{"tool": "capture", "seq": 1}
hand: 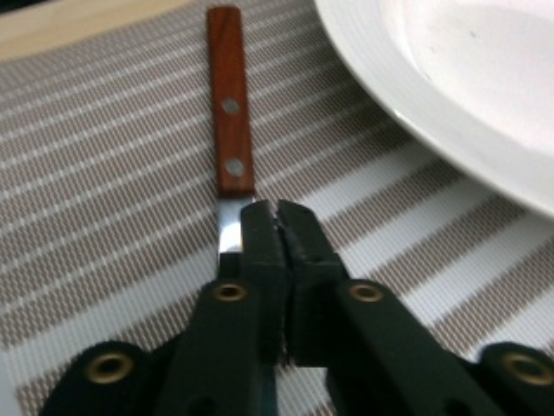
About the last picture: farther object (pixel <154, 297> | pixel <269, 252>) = pixel <154, 297>
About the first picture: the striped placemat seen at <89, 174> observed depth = 12.8 cm
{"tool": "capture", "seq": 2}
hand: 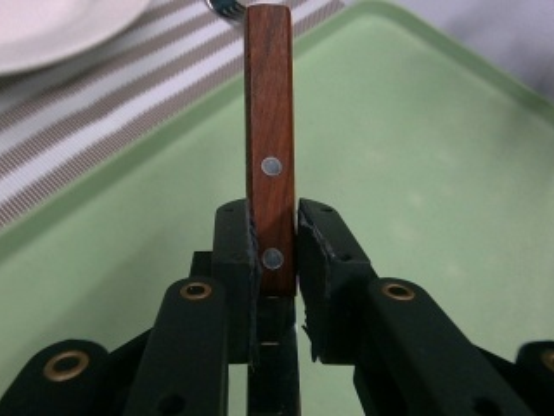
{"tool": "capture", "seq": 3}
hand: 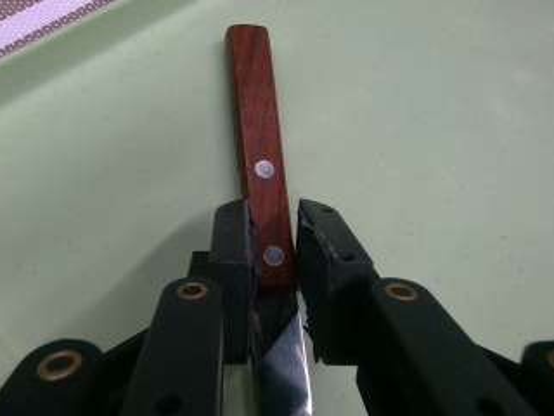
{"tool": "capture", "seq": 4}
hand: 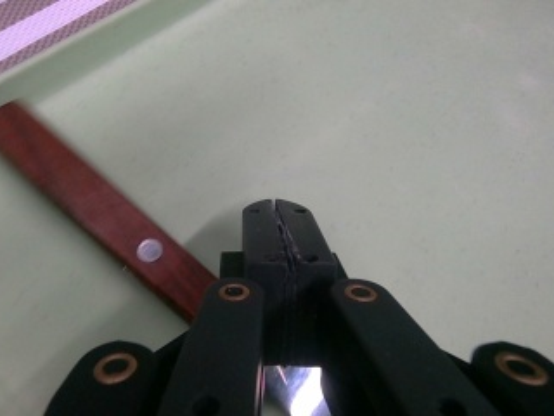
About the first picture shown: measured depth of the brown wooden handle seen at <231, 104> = 14.2 cm
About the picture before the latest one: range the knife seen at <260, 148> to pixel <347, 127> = 4.9 cm
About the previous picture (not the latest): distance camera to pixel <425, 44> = 17.0 cm
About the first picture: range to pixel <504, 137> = 12.1 cm
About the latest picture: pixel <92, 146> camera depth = 11.2 cm
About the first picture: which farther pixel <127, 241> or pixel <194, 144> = pixel <194, 144>
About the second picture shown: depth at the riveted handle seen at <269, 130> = 9.9 cm
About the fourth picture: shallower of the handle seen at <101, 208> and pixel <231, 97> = the handle seen at <101, 208>
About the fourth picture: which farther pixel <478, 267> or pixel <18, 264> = pixel <478, 267>
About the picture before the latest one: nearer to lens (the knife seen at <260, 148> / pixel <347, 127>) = the knife seen at <260, 148>
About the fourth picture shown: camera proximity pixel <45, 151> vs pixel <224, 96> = pixel <45, 151>
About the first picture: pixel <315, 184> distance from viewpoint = 13.8 cm
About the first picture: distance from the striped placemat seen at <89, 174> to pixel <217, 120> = 5.0 cm
